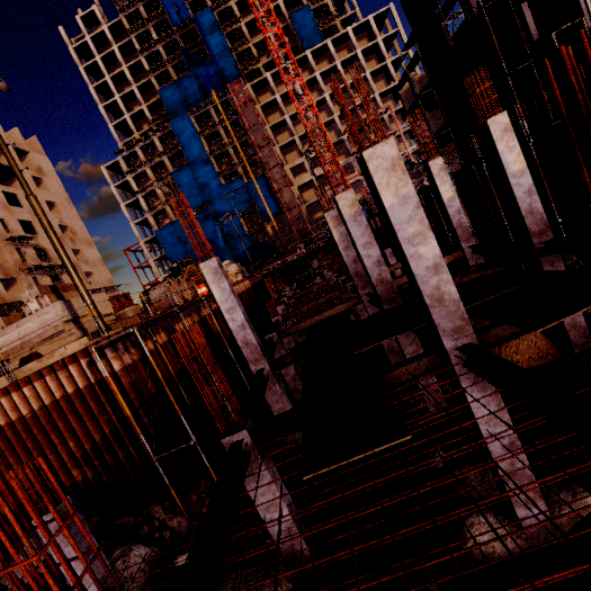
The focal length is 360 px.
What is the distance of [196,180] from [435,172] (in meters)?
59.3

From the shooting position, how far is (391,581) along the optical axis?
6.06m

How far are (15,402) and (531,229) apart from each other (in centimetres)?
1869

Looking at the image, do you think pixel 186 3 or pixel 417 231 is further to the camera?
pixel 186 3

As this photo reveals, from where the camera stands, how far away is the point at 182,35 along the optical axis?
71.6m

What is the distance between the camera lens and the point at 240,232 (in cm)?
6896

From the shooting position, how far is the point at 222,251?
228ft

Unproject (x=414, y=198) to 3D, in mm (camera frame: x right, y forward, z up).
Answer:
(2199, 6946, 1786)

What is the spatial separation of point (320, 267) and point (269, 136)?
32.2 m

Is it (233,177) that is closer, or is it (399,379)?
(399,379)

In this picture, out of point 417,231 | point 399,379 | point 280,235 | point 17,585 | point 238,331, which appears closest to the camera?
point 17,585

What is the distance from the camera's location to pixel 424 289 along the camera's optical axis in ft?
23.4

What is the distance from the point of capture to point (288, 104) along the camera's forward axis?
72151 mm

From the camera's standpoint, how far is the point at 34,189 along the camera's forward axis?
52055 millimetres

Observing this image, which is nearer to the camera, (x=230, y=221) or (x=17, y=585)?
(x=17, y=585)

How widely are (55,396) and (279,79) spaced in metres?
74.8

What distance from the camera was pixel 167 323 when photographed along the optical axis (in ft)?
55.3

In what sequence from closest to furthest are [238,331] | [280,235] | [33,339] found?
[238,331]
[33,339]
[280,235]

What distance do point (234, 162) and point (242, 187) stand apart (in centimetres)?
458

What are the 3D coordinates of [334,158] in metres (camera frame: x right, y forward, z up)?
(1.23, 11.90, 4.39)

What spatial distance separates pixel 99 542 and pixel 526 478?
11.8m

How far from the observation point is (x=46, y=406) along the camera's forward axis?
12440 millimetres

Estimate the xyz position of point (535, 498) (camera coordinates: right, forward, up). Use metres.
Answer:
(4.97, 7.58, -4.22)
